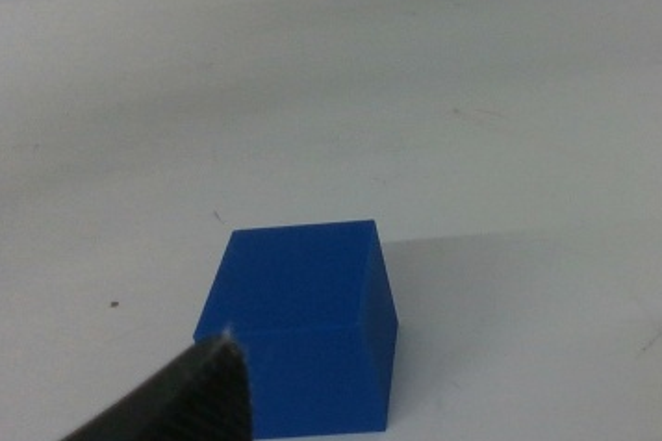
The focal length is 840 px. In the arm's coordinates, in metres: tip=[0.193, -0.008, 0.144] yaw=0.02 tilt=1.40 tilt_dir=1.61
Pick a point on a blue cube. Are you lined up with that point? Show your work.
Blue cube: at (301, 328)
Spot straight below the gripper: below the image
Error right in the image ~ -0.063 m
Error up in the image ~ 0.104 m
Image right, in the arm's axes = (cos(yaw), sin(yaw)) = (cos(0.02), sin(0.02)) = (1.000, 0.020)
Image up, in the arm's axes = (-sin(yaw), cos(yaw)) = (-0.020, 1.000)
Move = error right * image right + error up * image up = -0.063 * (1.000, 0.020) + 0.104 * (-0.020, 1.000) = (-0.065, 0.103) m
Target = tip + move = (0.193, -0.008) + (-0.065, 0.103) = (0.128, 0.095) m
Length of the move = sqrt((-0.065)**2 + 0.103**2) = 0.122 m
Lined up (within 0.02 m)? 0.122 >= 0.02, so no
